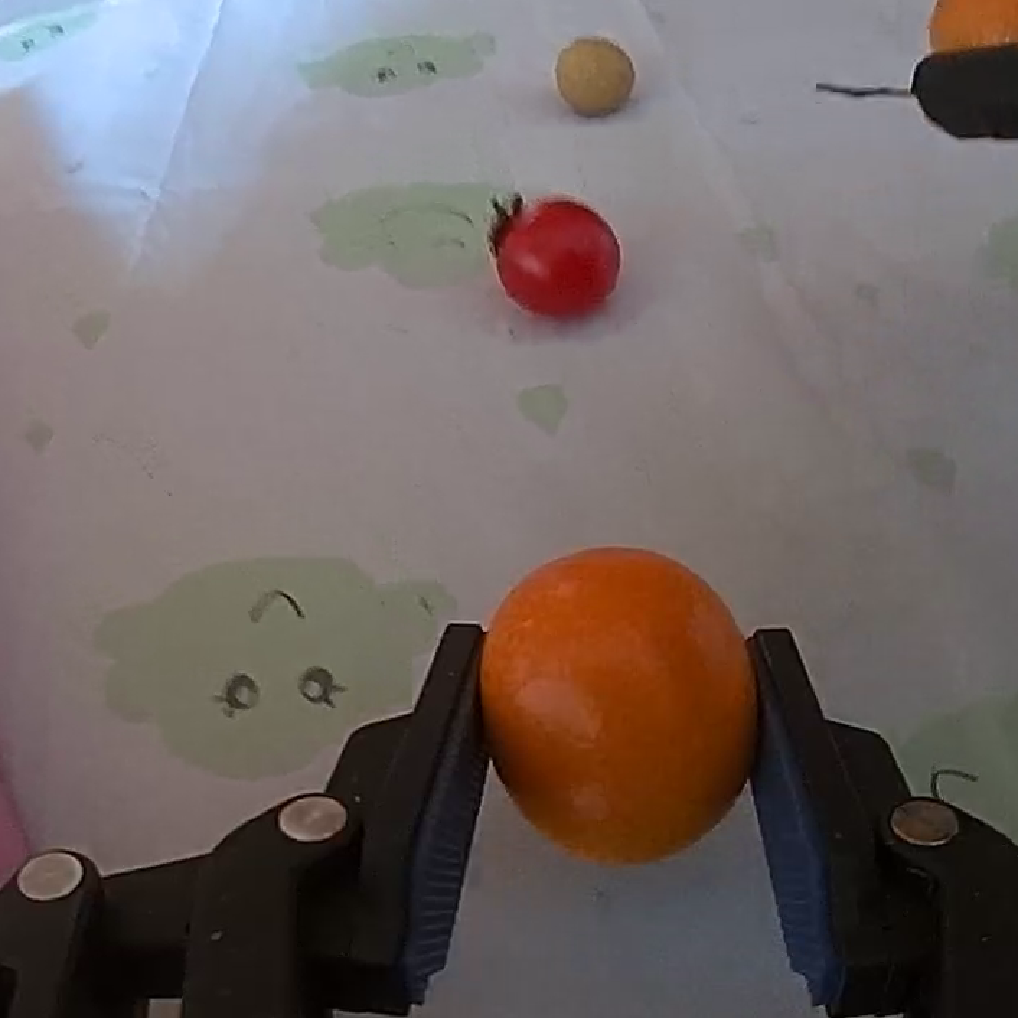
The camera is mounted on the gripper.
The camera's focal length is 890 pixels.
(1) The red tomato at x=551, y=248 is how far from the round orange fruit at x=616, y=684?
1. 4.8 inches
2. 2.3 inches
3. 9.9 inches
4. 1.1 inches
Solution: 1.
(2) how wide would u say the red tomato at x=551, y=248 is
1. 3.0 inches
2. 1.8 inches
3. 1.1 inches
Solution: 3.
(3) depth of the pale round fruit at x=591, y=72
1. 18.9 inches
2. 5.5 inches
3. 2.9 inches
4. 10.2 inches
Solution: 4.
